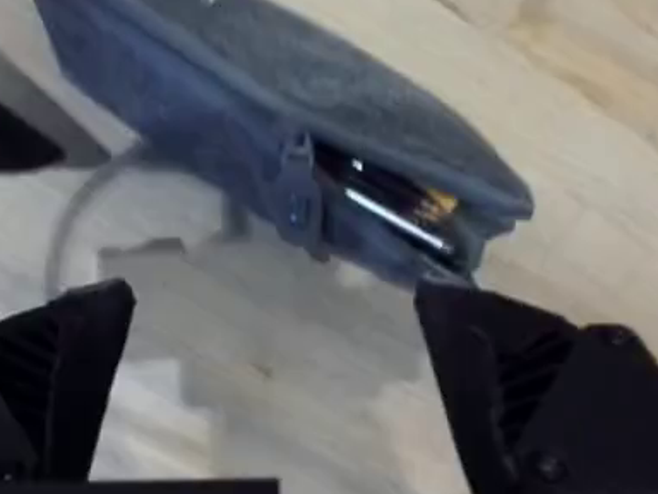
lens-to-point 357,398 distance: 34.5 centimeters
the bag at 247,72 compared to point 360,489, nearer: The bag at 247,72
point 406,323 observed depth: 34.4 centimeters
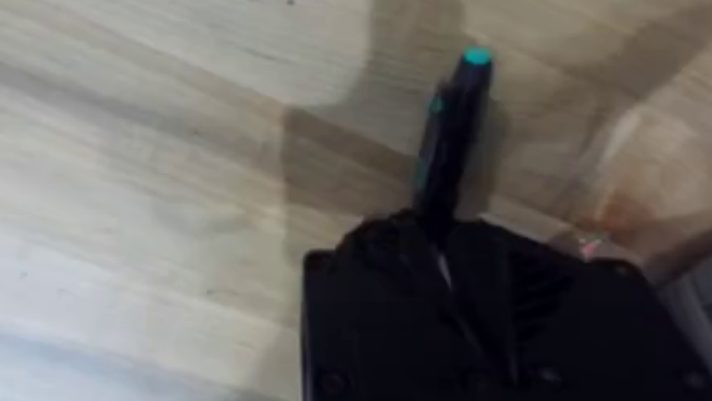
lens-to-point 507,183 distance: 20.7 centimeters
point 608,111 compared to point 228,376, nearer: Point 608,111
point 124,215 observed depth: 19.9 centimeters
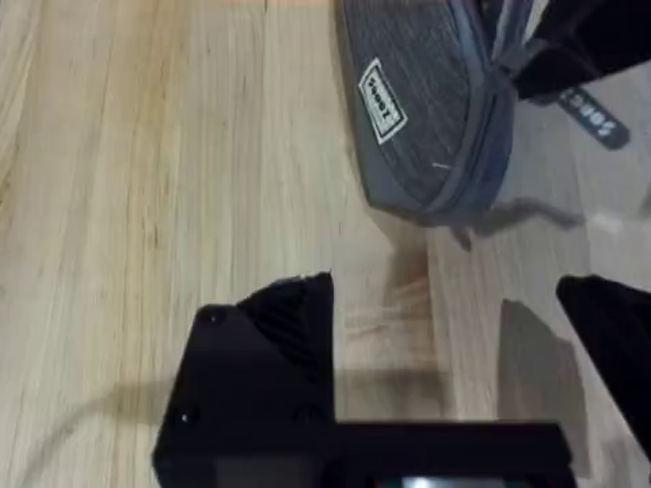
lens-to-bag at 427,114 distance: 22.5 centimeters
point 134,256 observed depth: 26.2 centimeters
